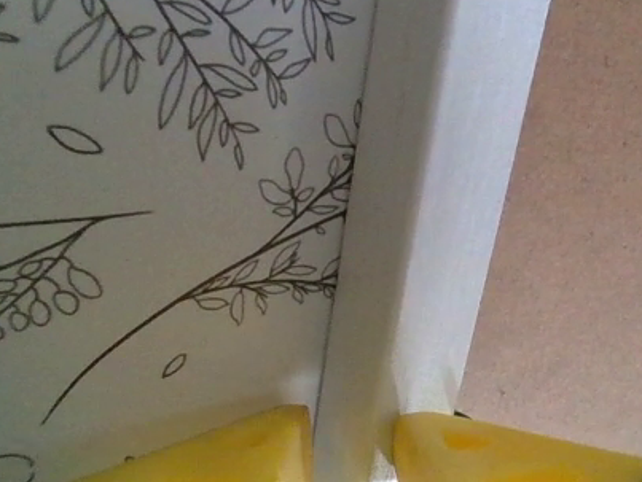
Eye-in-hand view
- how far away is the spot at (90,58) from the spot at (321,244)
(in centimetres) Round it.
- 4 cm.
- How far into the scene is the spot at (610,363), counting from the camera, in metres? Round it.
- 0.15 m.
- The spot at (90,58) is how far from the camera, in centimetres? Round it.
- 7 cm.
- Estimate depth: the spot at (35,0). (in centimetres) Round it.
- 6 cm.
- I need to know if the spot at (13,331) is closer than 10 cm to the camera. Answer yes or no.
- Yes.
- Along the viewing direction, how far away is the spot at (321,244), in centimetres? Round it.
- 9 cm.
